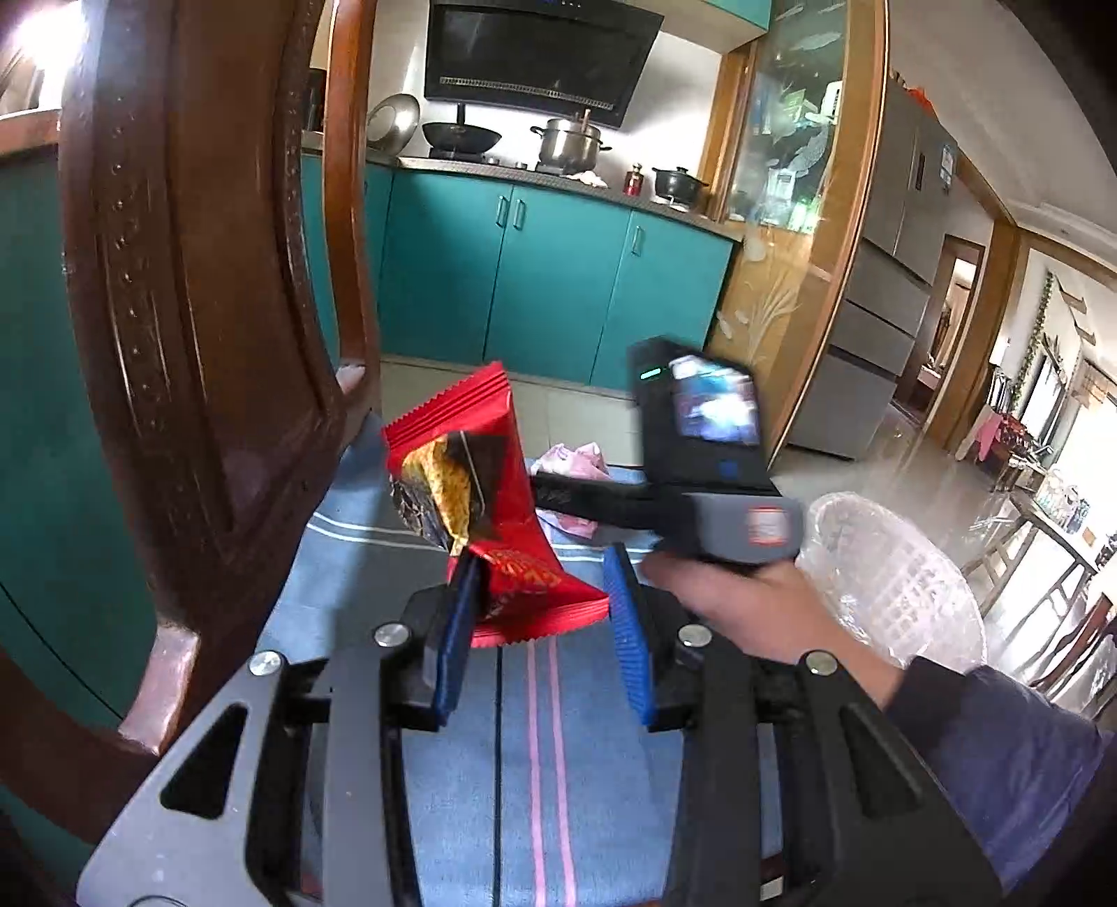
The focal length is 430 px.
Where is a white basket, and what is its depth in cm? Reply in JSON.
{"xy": [893, 590], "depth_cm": 38.8}
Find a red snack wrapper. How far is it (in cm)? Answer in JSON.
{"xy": [455, 458], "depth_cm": 11.6}
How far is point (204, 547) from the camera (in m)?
0.132
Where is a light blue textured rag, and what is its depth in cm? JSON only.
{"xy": [544, 795], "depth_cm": 17.2}
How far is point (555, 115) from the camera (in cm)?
141.0
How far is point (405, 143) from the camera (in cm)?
124.4
